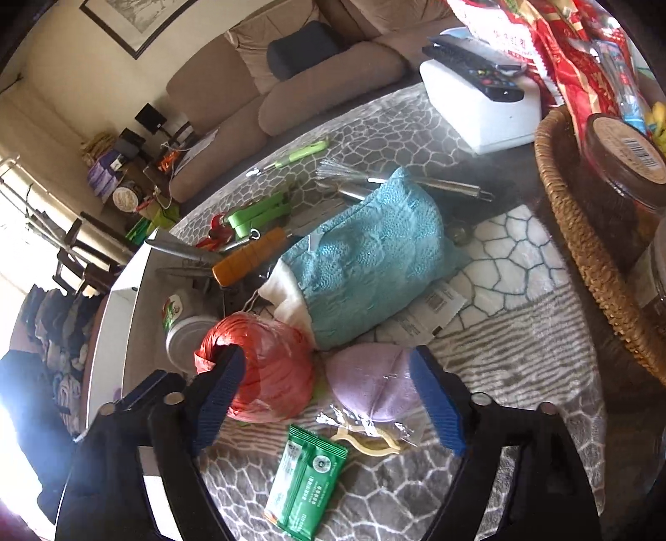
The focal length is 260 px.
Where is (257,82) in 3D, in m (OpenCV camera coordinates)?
(-0.381, -1.057, 1.063)

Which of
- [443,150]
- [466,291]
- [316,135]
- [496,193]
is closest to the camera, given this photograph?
[466,291]

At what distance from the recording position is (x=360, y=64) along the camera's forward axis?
723mm

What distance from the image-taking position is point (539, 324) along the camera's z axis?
15.0cm

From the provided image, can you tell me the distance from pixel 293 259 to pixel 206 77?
1.548 m

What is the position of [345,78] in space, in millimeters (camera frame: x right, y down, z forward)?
(69, -740, 748)

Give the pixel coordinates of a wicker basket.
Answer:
(583, 250)

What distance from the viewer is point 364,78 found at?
73.3cm

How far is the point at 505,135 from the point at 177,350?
468 mm

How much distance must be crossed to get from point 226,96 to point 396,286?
1544 mm

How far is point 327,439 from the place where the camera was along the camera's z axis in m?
0.185

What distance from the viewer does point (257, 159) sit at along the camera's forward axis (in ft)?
3.221

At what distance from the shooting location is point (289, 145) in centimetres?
51.7

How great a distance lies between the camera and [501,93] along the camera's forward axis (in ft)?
0.493

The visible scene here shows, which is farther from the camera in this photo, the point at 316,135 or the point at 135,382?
the point at 316,135

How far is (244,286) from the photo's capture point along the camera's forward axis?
31.3 centimetres

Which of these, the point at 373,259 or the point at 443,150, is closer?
the point at 373,259

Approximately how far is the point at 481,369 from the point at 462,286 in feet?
0.244
